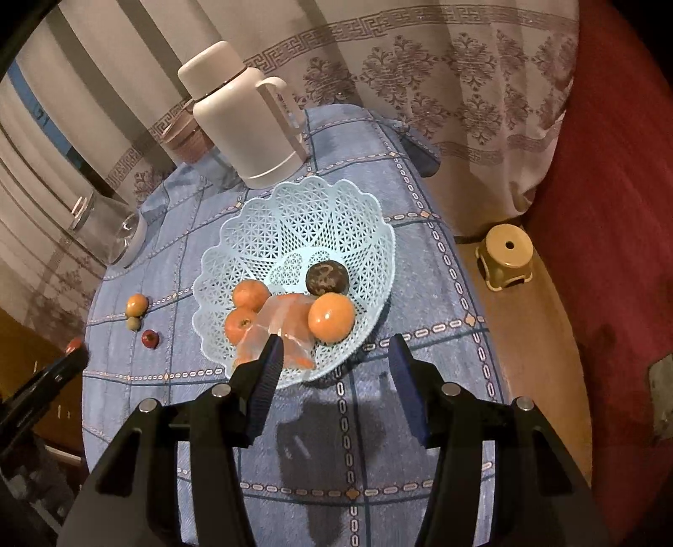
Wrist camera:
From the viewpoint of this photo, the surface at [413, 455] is 16.2cm away.
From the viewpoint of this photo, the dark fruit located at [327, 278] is 23.4cm away.
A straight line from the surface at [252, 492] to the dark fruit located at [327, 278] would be 22.9cm long.
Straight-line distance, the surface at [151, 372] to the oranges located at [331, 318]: 31.4cm.
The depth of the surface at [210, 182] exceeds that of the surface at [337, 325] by 27.9cm.
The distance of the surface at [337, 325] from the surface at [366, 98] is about 51.5cm.
